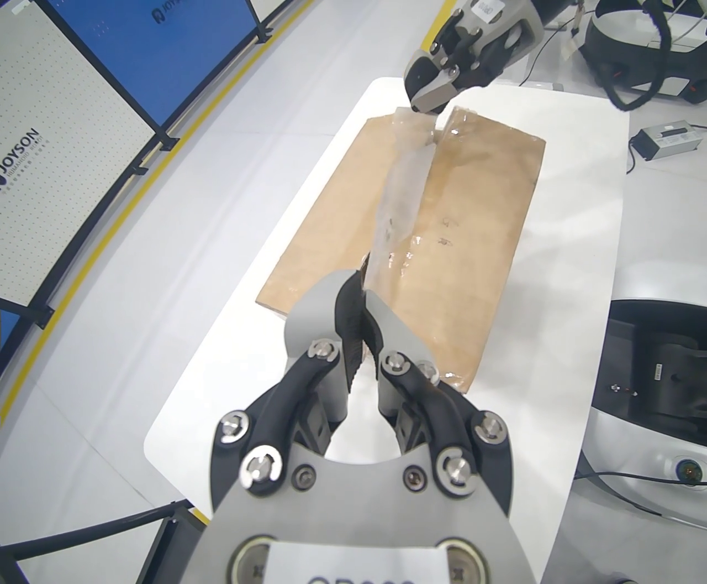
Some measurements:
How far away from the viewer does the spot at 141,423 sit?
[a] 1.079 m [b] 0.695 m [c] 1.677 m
a
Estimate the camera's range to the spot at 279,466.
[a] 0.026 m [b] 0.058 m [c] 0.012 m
b
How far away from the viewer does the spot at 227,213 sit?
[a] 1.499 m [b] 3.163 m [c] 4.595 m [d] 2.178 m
a
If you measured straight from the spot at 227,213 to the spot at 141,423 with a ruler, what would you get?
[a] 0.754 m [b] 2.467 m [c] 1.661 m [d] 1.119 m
d
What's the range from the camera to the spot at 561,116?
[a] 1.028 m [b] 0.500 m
b
